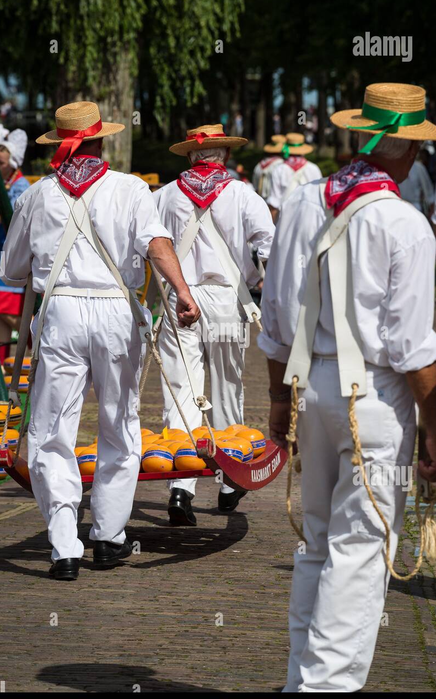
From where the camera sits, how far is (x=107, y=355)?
11.7 metres

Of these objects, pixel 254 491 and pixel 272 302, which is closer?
pixel 272 302

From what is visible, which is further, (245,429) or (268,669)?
(245,429)

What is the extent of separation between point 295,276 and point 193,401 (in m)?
6.95

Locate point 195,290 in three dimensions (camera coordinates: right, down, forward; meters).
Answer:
(-0.13, -0.35, 14.32)

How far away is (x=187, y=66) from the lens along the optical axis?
40426 millimetres

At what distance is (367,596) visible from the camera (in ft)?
24.9

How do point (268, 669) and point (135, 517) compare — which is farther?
point (135, 517)

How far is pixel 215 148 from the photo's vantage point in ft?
48.1

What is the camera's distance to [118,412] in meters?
12.1

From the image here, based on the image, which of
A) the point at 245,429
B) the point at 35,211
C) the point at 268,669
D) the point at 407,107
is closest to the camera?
the point at 407,107

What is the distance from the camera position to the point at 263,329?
8.40 metres

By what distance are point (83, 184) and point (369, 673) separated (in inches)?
137

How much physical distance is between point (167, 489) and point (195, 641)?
20.2ft

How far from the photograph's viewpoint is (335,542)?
7626mm

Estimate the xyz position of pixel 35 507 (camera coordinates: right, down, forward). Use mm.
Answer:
(-1145, 990, 15013)

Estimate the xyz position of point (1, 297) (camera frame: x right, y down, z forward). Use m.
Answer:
(-2.01, -0.49, 22.32)

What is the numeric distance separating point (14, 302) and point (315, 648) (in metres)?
15.0

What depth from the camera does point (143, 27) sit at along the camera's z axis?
39491 mm

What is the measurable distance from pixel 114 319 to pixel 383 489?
4.26m

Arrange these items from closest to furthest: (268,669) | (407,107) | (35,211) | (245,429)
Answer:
(407,107) < (268,669) < (35,211) < (245,429)

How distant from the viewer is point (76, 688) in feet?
28.9
